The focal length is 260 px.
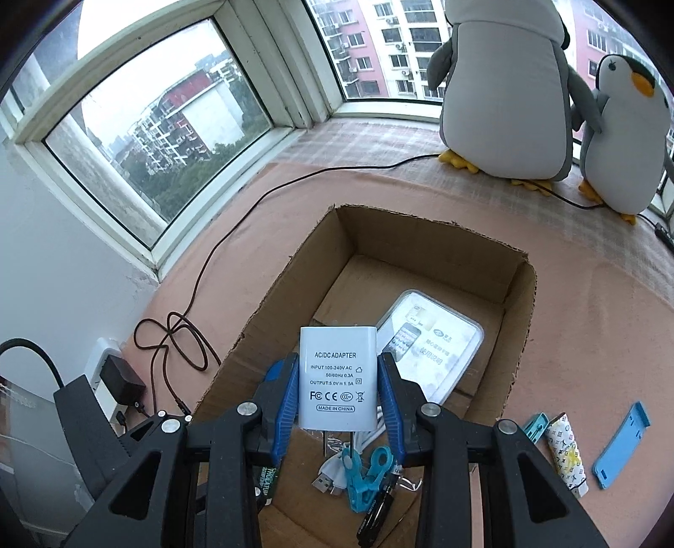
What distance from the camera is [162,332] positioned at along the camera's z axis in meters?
0.30

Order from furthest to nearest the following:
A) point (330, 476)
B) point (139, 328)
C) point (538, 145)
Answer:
point (139, 328) > point (538, 145) > point (330, 476)

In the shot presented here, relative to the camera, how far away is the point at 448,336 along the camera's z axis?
16.1 centimetres

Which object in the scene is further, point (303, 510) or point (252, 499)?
point (303, 510)

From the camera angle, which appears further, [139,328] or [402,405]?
[139,328]

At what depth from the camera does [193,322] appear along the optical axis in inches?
11.49

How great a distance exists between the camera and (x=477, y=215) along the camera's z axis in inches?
9.47

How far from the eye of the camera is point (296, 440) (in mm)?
185

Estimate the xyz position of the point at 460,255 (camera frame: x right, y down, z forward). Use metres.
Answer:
(0.091, -0.028, 0.178)

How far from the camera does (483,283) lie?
0.598 feet

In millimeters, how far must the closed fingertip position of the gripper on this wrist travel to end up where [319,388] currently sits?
27

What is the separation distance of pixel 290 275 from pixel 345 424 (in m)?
0.13

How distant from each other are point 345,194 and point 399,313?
0.20 m

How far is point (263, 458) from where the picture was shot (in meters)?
0.06

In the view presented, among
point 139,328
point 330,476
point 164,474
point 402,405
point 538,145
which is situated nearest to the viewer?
point 164,474

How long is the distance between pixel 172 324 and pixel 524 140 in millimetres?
486

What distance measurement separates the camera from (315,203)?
0.32 m

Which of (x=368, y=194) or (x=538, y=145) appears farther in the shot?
(x=368, y=194)

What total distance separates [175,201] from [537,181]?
557mm

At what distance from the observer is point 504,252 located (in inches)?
5.84

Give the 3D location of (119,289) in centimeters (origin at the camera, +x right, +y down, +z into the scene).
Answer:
(-33.6, -0.5, 29.6)

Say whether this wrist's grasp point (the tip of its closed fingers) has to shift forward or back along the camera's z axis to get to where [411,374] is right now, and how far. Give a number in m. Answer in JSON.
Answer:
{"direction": "forward", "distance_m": 0.025}

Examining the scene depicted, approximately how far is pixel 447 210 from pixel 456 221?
2.0 cm

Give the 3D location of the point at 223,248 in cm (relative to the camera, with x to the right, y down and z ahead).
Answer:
(-16.4, -6.3, 34.2)

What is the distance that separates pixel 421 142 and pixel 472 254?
0.26 m

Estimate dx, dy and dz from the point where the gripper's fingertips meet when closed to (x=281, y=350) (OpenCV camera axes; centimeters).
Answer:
(-5.0, 1.4, 8.8)

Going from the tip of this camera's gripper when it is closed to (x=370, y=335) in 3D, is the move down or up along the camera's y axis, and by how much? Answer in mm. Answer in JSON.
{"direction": "up", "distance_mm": 18}
